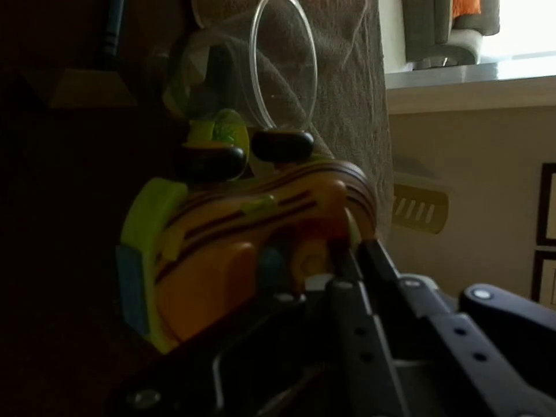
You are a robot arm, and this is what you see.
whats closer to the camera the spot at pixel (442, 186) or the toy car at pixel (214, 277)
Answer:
The toy car at pixel (214, 277).
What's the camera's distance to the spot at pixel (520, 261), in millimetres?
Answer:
1381 millimetres.
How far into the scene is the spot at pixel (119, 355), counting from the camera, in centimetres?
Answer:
30.7 centimetres.
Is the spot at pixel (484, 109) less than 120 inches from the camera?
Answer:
Yes.
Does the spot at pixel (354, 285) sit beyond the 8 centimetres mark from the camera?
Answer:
Yes.
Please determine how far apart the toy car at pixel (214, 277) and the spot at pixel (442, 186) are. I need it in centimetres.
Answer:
135.4 centimetres.
